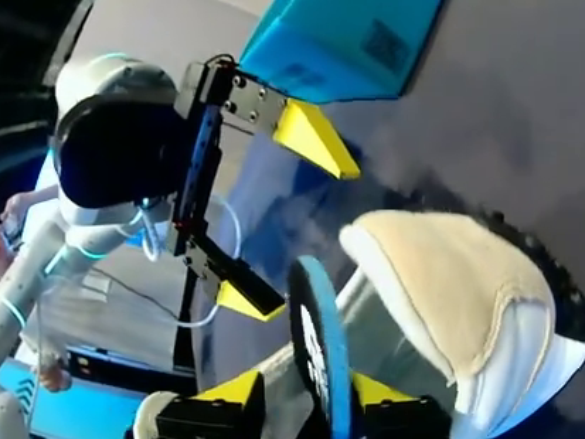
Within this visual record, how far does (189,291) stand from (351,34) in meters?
0.949

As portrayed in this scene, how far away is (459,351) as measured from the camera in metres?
0.057

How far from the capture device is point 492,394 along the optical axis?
5.8 centimetres

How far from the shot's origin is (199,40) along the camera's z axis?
4.625 feet

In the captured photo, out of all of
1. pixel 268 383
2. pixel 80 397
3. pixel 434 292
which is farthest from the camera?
pixel 80 397

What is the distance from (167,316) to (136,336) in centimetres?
13.2

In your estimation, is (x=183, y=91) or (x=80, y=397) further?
(x=80, y=397)

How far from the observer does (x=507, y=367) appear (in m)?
0.059

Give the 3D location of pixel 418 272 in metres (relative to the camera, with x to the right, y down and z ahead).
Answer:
(0.027, 0.011, 0.060)

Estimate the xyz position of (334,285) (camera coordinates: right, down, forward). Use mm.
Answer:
(40, 62, 276)

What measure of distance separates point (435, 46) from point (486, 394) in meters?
0.310

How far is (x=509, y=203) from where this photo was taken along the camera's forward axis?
0.145 m

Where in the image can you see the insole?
(316, 341)

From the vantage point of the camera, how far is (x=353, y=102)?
36.0 centimetres

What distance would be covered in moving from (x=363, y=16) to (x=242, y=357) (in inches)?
18.30

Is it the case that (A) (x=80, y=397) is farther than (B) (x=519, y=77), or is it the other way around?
(A) (x=80, y=397)

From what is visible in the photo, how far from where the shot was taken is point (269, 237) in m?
0.460

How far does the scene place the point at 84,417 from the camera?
1559mm
